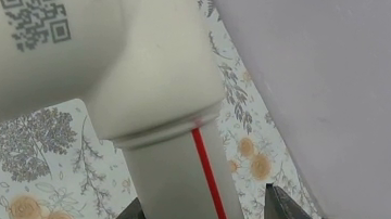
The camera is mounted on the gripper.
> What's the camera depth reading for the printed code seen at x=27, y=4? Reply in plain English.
In this image, the depth of the printed code seen at x=27, y=4 is roughly 7.4cm.
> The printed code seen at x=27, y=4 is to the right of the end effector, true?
No
